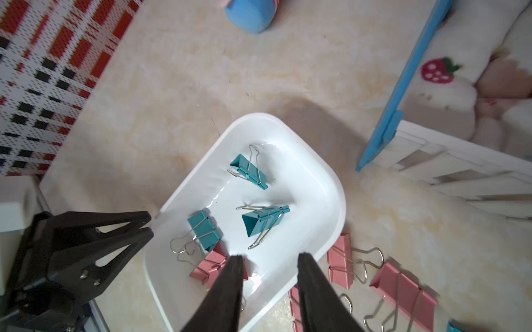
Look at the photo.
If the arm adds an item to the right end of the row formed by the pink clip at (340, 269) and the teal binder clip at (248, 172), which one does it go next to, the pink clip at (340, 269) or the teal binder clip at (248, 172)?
The pink clip.
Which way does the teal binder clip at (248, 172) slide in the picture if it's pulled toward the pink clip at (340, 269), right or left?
Right.
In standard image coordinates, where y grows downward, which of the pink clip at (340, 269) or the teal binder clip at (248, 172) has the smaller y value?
The teal binder clip.
